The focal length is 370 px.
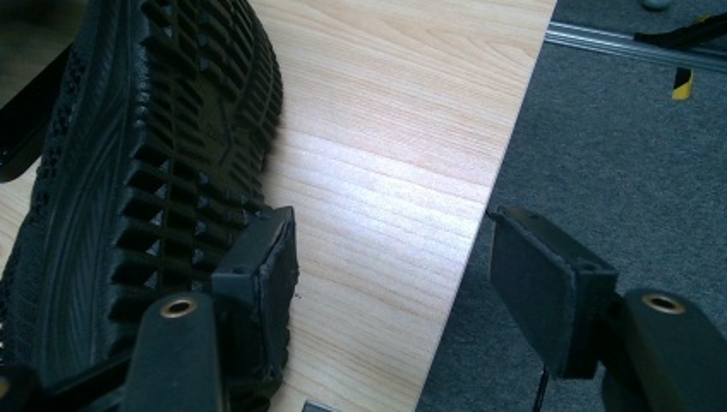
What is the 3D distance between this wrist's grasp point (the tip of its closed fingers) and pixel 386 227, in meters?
0.073

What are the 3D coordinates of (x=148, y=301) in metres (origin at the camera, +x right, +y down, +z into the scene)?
(-0.057, 0.025, 0.098)

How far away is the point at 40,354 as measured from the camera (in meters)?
0.097

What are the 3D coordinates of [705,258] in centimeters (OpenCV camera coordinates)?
(70.1, 10.7, 75.7)

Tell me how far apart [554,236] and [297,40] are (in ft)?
0.746

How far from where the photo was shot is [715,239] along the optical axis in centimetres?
77.2

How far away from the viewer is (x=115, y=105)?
125 mm

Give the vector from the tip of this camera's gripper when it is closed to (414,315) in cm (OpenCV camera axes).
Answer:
(1.4, 4.2, 5.3)

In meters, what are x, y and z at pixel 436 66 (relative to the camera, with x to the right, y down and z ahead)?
(0.046, -0.087, 0.231)

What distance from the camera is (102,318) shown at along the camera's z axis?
91mm

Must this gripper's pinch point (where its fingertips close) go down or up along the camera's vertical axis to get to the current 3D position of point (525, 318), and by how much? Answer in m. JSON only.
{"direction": "down", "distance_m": 0.019}

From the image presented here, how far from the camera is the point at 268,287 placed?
0.072 meters

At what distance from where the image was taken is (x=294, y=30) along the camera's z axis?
26.0 cm

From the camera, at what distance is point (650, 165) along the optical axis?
0.865 meters

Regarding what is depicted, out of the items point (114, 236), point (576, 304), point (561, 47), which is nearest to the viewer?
point (576, 304)

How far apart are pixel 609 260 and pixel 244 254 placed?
0.896 meters

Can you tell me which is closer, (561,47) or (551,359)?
(551,359)

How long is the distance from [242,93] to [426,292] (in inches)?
5.14

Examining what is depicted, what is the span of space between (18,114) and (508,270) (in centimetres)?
30.0

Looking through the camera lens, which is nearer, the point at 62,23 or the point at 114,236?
the point at 114,236

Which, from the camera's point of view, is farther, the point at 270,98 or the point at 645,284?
the point at 645,284

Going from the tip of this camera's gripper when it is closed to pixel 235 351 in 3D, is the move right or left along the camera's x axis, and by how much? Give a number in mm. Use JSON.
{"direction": "left", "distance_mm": 33}

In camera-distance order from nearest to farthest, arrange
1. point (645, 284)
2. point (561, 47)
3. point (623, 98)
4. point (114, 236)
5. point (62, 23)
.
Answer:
1. point (114, 236)
2. point (62, 23)
3. point (645, 284)
4. point (623, 98)
5. point (561, 47)

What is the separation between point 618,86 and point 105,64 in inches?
46.02

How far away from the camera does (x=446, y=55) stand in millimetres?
234

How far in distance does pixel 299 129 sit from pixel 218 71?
0.207 ft

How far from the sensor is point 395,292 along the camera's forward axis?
0.560 feet
